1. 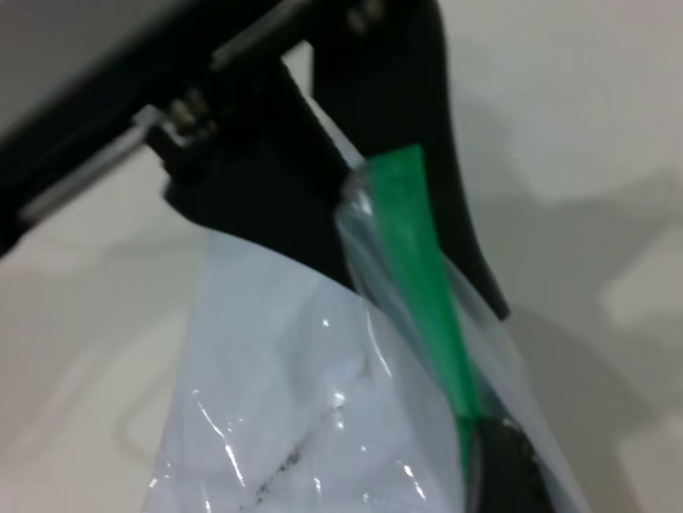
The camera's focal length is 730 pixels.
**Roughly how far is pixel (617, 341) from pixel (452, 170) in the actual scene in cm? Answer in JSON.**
{"result_cm": 14.0}

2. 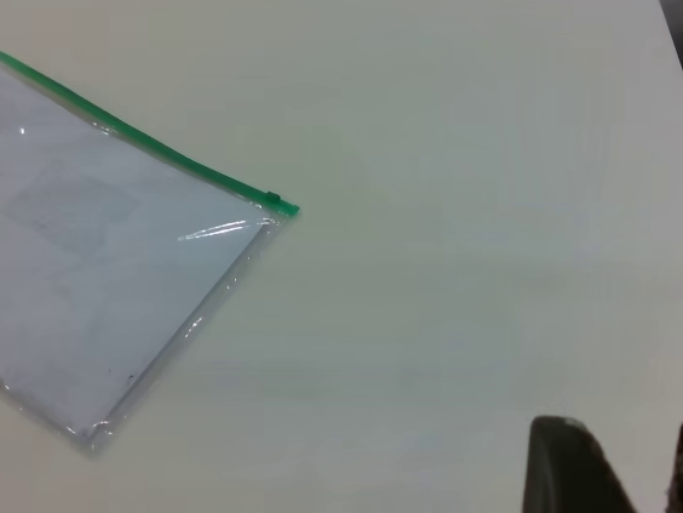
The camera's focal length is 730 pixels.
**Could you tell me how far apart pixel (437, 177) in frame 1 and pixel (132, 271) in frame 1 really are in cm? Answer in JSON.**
{"result_cm": 25.4}

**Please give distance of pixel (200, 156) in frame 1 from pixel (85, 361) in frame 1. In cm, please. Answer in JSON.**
{"result_cm": 24.5}

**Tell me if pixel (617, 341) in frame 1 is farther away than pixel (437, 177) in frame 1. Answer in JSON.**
{"result": true}

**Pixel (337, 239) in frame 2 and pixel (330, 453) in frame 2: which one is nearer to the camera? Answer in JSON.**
{"result": "pixel (330, 453) in frame 2"}

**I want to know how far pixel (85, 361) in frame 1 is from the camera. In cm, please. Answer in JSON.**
{"result_cm": 35.1}

